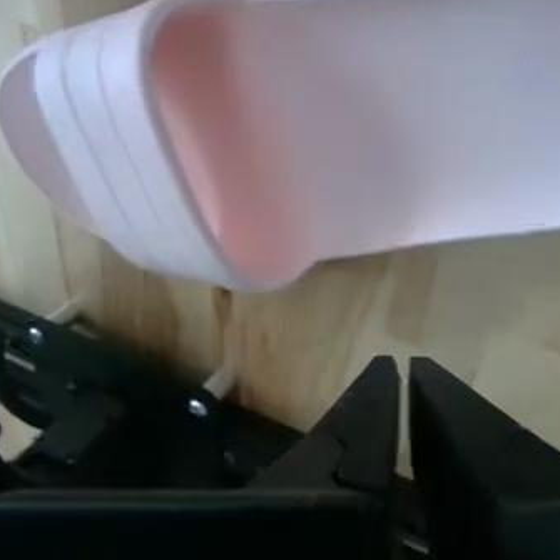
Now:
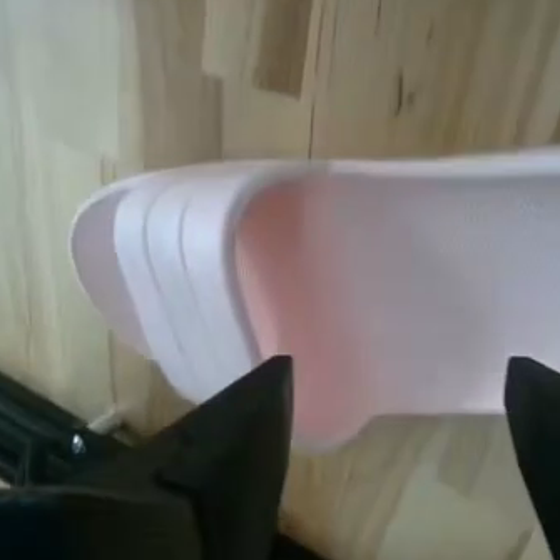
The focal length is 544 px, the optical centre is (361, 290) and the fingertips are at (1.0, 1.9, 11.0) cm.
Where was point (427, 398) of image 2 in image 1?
[363, 238]
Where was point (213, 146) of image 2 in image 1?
out of view
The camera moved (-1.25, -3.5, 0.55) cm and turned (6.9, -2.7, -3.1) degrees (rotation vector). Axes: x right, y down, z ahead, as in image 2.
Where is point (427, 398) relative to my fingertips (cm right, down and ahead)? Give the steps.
In image 1: (363, 238)
Lens distortion: small
Without the rotation = (363, 238) rotated by (-6.9, 2.7, 3.1) degrees = (390, 305)
Shift in y = 305 - 398 = -93 px
Pixels from centre = 305 - 290 = 15 px
Depth = (focal length · move down - pixels from centre · move ahead) / shift = (544 · (-3.5) - 15 · 0.55) / (-93) = (-1904 - 8.25) / (-93) = -1912.25 / (-93) = 20.6 cm
Right of the camera = (x - centre x) · depth / focal length = (427 - 361) · 20.6 / 544 = 2.5 cm
Down from the camera = (y - centre y) · depth / focal length = (398 - 290) · 20.6 / 544 = 4.1 cm
Offset = (right, down, depth) - fingertips = (2.5, 4.1, 20.6) - (1.0, 1.9, 11.0) = (1.5, 2.2, 9.6) cm
Between the fingers? no
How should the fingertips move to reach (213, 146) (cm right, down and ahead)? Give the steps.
In image 1: out of view, so can't triangulate
Depth ≈ 22.5 cm
Right of the camera = (x - centre x) · depth / focal length = (213 - 361) · 22.5 / 544 = -6.1 cm
Down from the camera = (y - centre y) · depth / focal length = (146 - 290) · 22.5 / 544 = -6.0 cm
Offset = (right, down, depth) - fingertips = (-6.1, -6.0, 22.5) - (1.0, 1.9, 11.0) = (-7.1, -7.9, 11.5) cm
Between the fingers? no
